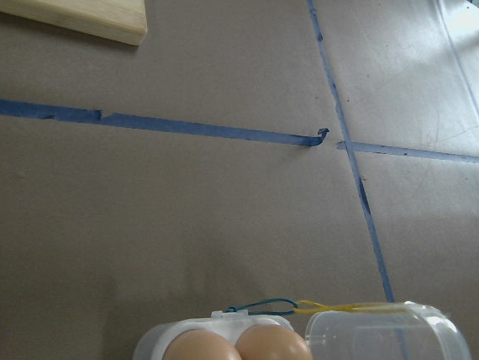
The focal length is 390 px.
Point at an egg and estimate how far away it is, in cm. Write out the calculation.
Position in the image: (198, 352)
Edge pixels: (164, 353), (238, 353)
Apparent size = 238 - 164 = 74 px
Real size: about 3.9 cm
Distance = focal length * real size / apparent size = 390 * 3.9 / 74 = 20.6 cm
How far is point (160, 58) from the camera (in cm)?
30.8
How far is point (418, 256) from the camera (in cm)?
43.5
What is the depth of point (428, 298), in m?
0.421
